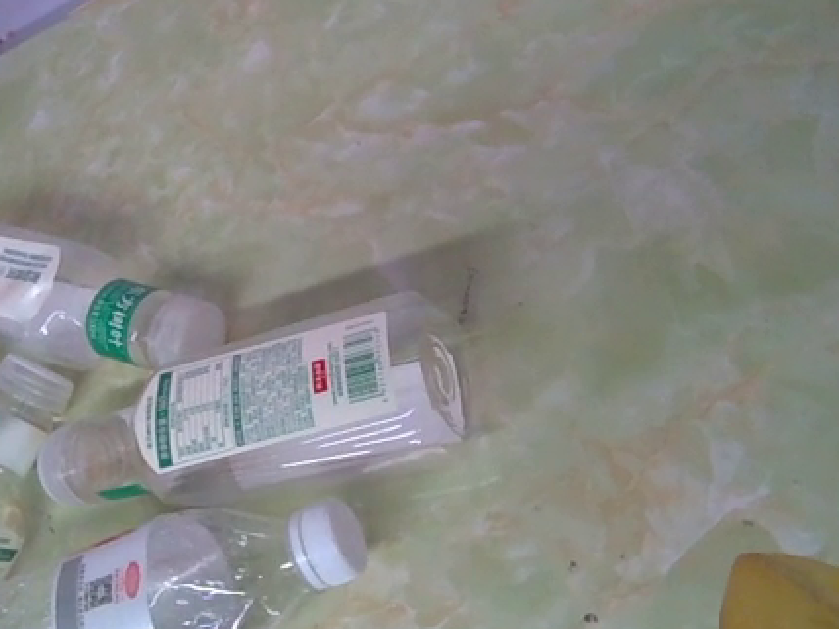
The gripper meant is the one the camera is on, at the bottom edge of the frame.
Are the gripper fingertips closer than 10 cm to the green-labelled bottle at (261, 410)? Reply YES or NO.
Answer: NO.
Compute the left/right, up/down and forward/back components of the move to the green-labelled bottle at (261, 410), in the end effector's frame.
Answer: Left 2.5 cm; down 8.4 cm; forward 17.3 cm.
